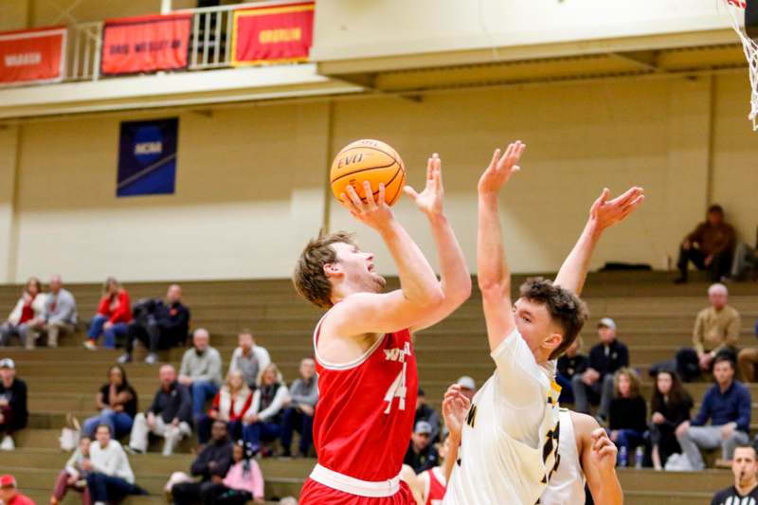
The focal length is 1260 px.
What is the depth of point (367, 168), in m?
5.051
